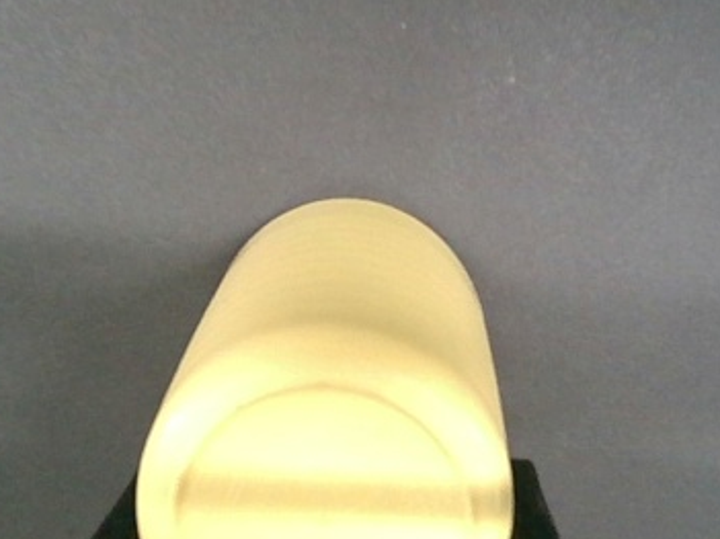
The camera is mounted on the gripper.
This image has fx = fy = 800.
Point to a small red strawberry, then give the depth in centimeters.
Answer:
I don't see a small red strawberry.
